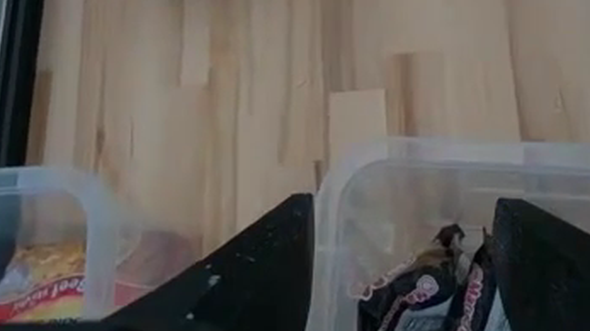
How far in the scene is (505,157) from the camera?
22.7cm

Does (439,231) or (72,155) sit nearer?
(439,231)

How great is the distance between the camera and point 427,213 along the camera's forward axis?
0.359 m

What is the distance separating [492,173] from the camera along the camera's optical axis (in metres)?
0.235

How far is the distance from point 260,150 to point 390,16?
0.465ft

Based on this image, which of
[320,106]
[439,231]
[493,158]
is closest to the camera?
[493,158]

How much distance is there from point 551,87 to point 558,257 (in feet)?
1.092

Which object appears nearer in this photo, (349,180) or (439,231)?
(349,180)

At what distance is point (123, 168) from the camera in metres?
0.444

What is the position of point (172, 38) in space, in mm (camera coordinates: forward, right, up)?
(457, -98, 104)

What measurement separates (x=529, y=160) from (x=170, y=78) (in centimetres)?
30.6

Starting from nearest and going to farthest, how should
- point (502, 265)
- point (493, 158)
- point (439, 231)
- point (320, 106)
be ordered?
point (502, 265) < point (493, 158) < point (439, 231) < point (320, 106)

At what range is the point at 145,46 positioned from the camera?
1.517ft

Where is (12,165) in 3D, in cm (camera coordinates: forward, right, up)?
(46.4, -22.1, 0.1)

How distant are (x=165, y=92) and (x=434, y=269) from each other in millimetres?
271

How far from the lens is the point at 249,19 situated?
0.442 metres

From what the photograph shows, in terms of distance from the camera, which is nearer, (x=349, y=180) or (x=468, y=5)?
(x=349, y=180)

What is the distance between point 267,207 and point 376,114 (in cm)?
10.4

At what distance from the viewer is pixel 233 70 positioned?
43.6 cm

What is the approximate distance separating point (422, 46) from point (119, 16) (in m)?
0.256

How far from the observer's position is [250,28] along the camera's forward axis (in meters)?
0.440

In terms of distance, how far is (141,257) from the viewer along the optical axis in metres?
0.389

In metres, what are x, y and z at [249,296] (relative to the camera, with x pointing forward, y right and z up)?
(0.068, -0.005, -0.015)
